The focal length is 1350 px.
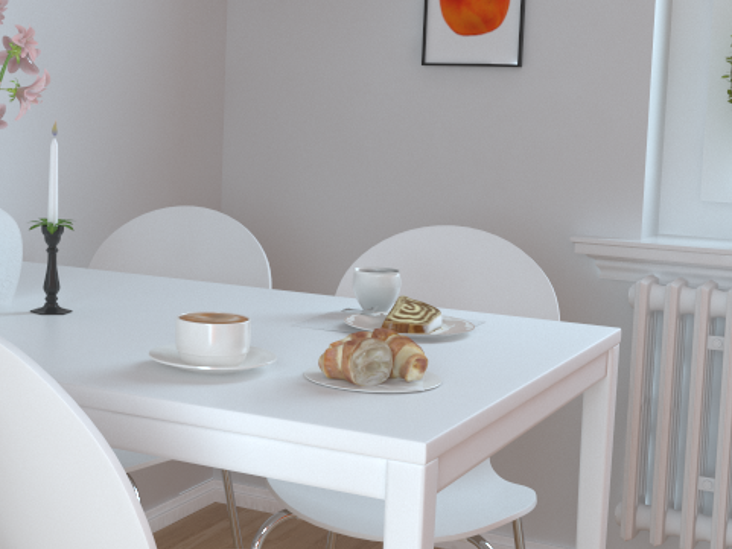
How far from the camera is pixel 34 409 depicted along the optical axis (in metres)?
1.31

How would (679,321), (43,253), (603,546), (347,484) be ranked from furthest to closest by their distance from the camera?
(679,321), (43,253), (603,546), (347,484)

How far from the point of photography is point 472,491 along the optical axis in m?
2.36

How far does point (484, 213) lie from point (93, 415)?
1880 millimetres

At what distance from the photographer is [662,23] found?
3.18 metres

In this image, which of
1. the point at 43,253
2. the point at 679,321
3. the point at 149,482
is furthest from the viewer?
the point at 149,482

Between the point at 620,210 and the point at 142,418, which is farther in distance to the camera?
the point at 620,210

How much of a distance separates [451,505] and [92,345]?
738 mm

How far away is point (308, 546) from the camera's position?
11.0ft

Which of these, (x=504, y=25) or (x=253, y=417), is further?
(x=504, y=25)

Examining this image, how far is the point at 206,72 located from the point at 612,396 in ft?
5.56

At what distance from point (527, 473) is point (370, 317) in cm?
138

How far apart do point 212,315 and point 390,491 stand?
0.38m

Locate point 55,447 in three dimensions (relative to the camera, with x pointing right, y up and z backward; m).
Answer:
(-0.30, -0.17, -1.31)

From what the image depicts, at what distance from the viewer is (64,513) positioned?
4.43 ft

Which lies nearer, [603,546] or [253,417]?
[253,417]

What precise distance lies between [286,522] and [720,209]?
1.33 meters

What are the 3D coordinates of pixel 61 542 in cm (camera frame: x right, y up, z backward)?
(-31, -28, -138)

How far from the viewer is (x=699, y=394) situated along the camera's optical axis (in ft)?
9.91

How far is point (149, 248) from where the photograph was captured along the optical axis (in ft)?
9.29

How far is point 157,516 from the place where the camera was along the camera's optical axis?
11.2 feet

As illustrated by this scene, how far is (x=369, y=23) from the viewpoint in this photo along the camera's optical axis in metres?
3.37

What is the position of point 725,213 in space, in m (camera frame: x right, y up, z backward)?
(0.83, 0.14, -3.27)
